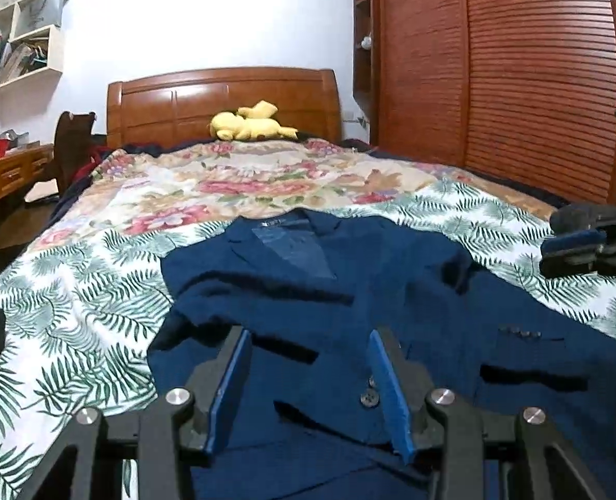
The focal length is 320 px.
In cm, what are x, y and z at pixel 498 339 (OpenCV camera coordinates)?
(19.9, 9.3, 28.1)

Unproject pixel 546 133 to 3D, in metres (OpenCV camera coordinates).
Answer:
(0.771, -0.380, 0.769)

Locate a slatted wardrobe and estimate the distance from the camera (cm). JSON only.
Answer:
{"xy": [523, 54], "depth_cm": 74.6}

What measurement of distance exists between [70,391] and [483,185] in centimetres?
96.3

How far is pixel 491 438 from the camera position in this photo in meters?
0.061

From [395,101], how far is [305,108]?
23.53 inches

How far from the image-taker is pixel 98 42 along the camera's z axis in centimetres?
132.3

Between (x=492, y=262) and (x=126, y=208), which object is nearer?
(x=492, y=262)

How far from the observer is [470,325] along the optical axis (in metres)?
0.303

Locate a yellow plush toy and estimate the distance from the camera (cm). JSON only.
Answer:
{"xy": [253, 127], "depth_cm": 162.0}

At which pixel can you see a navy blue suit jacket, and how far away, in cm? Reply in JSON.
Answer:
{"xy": [367, 301], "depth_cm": 37.7}

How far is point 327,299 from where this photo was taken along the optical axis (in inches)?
14.43

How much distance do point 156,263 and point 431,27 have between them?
1.480 m

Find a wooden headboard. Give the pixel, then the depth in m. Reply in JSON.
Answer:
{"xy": [222, 100], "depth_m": 1.687}

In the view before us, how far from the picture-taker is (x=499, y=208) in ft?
2.159

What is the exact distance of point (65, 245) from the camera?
1.839ft

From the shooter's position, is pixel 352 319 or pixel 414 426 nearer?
pixel 414 426

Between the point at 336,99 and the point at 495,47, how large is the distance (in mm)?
1251

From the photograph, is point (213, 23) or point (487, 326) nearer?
point (487, 326)

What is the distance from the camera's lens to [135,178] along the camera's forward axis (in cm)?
117.4

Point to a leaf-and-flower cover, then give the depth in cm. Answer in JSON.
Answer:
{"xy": [81, 283], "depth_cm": 41.2}

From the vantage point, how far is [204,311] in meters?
0.298
